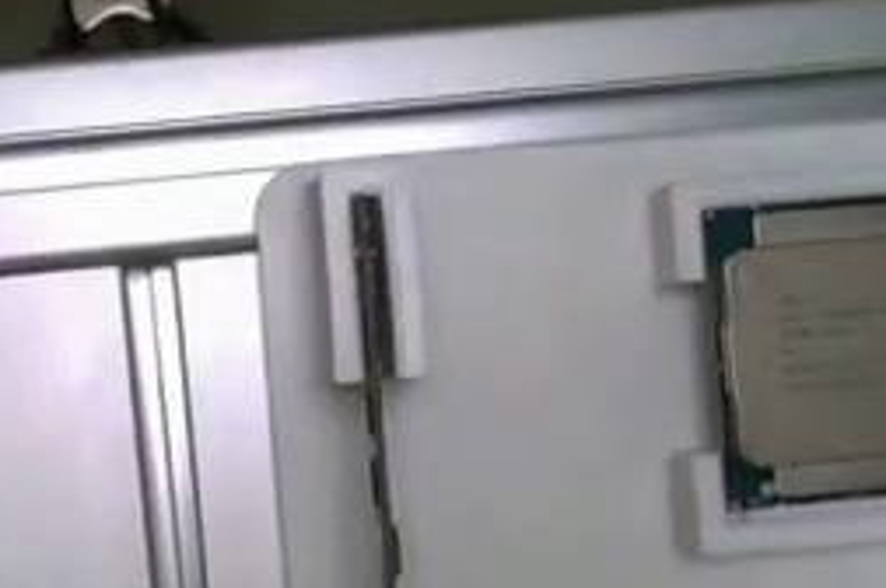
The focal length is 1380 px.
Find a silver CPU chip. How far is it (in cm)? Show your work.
Pixel: (842, 299)
Opposite edges: (835, 208), (855, 491)
Size in the image = sqrt((855 - 835)**2 + (491 - 208)**2) = 284 px
Real size ~ 4.9 cm
Distance from the camera = focal length * real size / size in the image = 1380 * 4.9 / 284 = 23.8 cm
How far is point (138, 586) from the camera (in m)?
0.251
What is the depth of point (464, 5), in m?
1.124
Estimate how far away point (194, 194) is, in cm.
25.1
